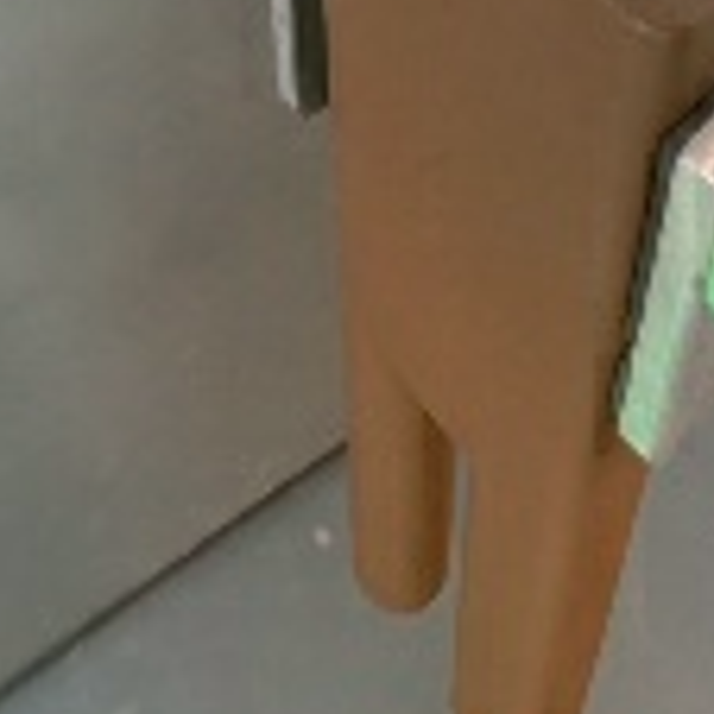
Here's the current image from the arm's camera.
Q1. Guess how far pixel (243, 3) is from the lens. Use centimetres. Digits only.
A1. 36.6

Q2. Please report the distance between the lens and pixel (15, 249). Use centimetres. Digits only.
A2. 34.2

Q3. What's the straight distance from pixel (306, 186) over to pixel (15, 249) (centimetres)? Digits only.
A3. 10.5

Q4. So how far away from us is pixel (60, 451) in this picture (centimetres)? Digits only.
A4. 35.2

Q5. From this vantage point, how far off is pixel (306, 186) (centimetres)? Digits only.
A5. 37.9

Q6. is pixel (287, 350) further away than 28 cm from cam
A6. yes

